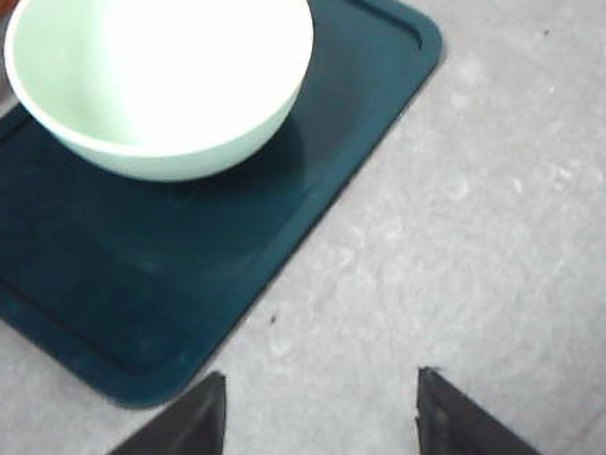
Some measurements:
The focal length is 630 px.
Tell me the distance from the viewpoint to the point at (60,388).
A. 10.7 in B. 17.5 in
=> A
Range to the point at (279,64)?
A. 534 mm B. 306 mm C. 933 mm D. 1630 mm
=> B
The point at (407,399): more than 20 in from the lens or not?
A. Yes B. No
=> B
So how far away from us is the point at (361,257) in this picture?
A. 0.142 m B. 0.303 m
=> B
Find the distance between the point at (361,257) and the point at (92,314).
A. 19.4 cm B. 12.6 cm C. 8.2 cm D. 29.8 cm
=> B
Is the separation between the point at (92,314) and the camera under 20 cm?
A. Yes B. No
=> B
